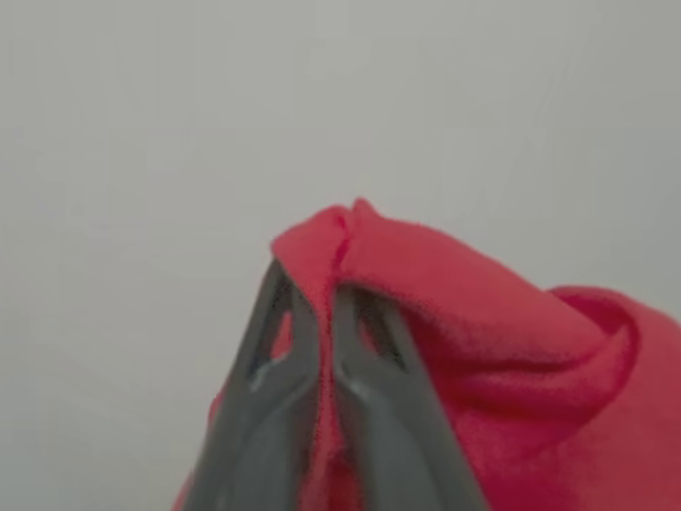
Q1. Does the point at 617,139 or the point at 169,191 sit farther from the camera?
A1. The point at 169,191.

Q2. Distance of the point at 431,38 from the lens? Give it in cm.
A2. 46 cm.

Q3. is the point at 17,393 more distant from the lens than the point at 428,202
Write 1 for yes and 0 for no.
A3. 1

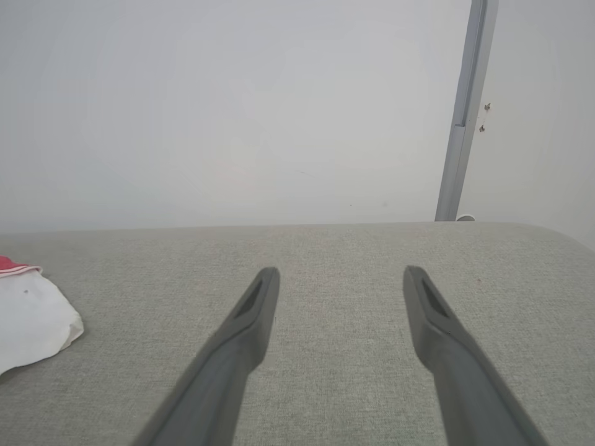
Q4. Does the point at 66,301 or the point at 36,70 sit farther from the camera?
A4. The point at 36,70.

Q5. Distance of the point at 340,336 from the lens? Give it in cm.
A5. 23 cm.

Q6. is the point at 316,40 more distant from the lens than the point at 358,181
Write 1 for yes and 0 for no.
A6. 0

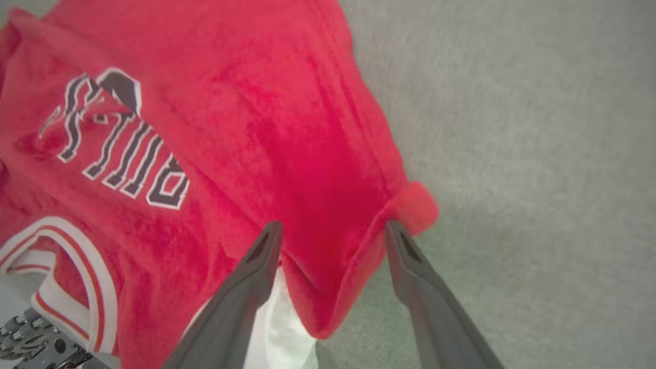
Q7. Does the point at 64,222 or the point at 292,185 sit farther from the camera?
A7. The point at 64,222.

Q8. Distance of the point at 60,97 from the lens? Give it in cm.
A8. 18 cm.

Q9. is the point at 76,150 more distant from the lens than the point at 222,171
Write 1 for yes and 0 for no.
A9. 1

